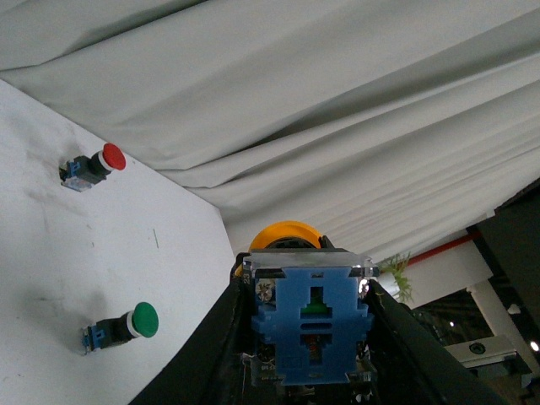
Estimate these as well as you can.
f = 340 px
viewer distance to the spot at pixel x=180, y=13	37 cm
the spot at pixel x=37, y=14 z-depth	33 cm
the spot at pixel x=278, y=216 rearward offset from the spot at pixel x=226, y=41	58 cm
